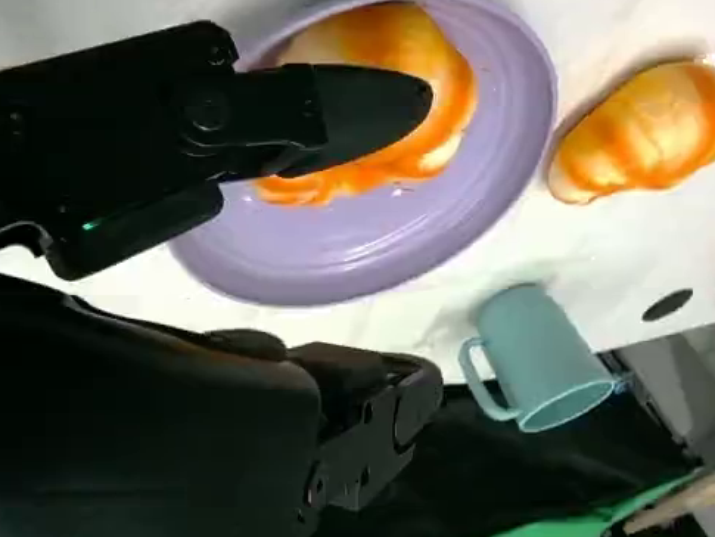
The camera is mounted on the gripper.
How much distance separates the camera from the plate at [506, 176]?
31.7cm.
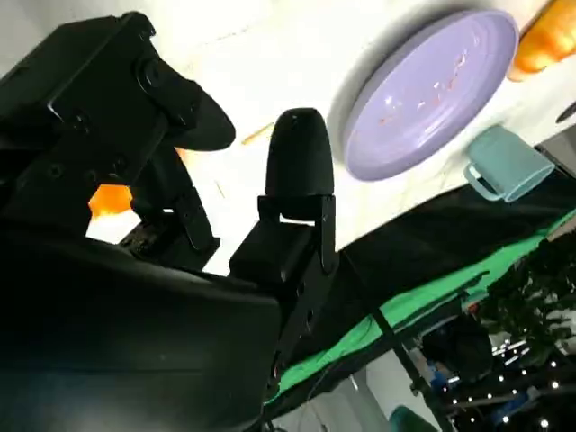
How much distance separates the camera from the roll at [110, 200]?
25.6cm.
